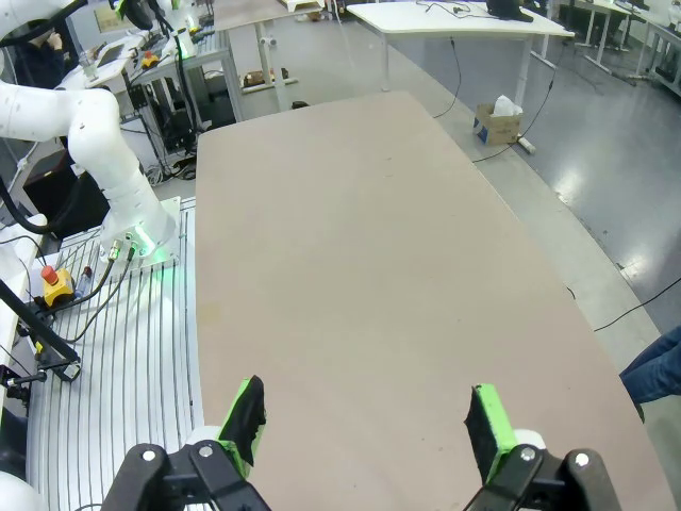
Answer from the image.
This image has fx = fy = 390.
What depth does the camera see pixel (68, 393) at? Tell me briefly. Maybe 657mm.
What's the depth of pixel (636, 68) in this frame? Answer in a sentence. I'd say 3311mm.
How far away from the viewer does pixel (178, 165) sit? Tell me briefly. Somewhere near 2399mm.
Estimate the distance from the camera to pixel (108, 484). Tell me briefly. Looks like 536mm.
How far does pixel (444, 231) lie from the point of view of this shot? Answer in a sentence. I'd say 659mm.
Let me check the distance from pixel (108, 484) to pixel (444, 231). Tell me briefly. Roughly 788mm.
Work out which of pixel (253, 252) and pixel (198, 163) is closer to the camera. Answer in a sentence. The closer one is pixel (253, 252).
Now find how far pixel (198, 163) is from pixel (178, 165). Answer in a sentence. My estimate is 1763mm.
